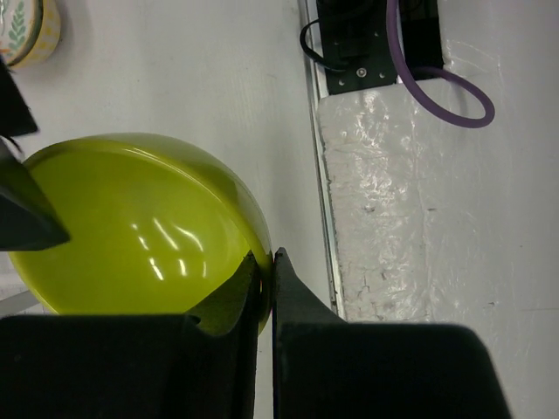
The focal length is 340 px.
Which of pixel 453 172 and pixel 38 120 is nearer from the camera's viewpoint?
pixel 453 172

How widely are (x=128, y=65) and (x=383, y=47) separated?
0.932 ft

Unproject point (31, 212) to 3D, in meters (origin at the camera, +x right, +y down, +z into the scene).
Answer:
(-0.086, 0.000, 0.114)

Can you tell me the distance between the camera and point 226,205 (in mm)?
116

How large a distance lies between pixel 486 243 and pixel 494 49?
0.619 ft

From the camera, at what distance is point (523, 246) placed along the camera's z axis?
13.26 inches

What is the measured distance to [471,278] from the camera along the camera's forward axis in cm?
34.8

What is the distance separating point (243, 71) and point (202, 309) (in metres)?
0.336

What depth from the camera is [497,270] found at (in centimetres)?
34.3

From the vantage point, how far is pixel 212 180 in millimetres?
119

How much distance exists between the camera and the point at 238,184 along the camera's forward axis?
0.453ft

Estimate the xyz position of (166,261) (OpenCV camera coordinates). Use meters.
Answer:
(-0.064, 0.027, 0.183)

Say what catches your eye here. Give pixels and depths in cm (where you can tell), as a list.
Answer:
- pale floral bowl (26, 30)
- lime green bowl (140, 227): 17.7 cm

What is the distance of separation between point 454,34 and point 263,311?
0.337 m

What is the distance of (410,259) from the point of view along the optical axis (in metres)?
0.355

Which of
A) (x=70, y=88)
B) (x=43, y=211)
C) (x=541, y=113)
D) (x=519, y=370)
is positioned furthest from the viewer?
(x=70, y=88)

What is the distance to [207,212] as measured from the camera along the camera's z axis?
0.170 metres

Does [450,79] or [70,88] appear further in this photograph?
[70,88]
